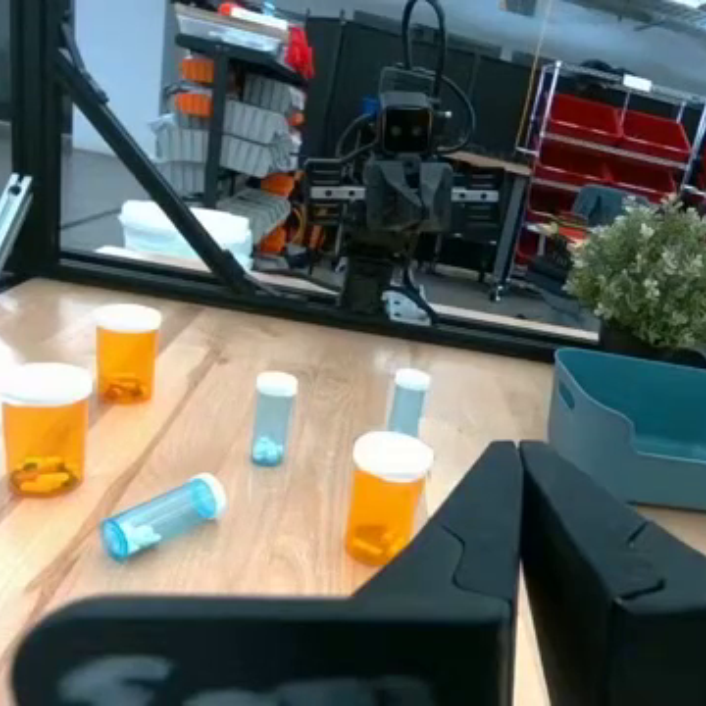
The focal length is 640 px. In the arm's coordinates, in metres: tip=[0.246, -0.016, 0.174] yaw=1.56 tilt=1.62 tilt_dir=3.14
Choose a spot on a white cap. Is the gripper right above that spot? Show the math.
White cap: pixel (391, 453)
Going straight down, the gripper lands: below the picture
Gap right in the picture ≈ -0.020 m
Gap up in the picture ≈ 0.223 m
Picture right, in the arm's axes = (cos(yaw), sin(yaw)) = (cos(1.56), sin(1.56)) = (0.011, 1.000)
Picture up, in the arm's axes = (-sin(yaw), cos(yaw)) = (-1.000, 0.011)
Move = gap right × picture right + gap up × picture up = -0.020 × (0.011, 1.000) + 0.223 × (-1.000, 0.011) = (-0.223, -0.018) m
Goal = tip + move = (0.246, -0.016) + (-0.223, -0.018) = (0.023, -0.034) m
Distance to move = √((-0.223)² + (-0.018)²) = 0.224 m
Lined up (within 0.02 m)? 0.224 ≥ 0.02, so no
